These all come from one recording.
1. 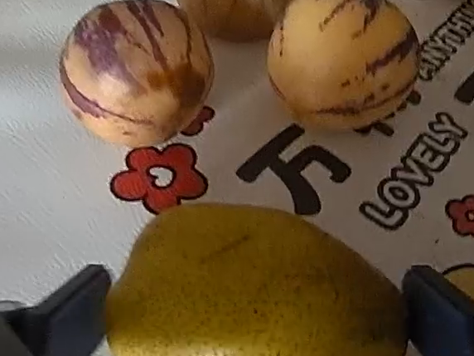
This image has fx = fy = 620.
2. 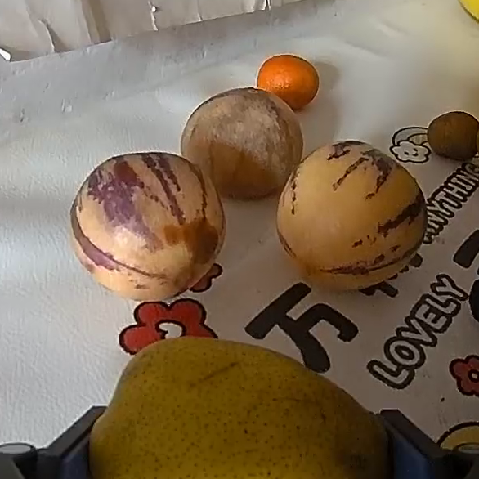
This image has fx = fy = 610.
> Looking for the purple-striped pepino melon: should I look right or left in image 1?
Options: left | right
left
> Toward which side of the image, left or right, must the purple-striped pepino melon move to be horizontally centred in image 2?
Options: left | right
left
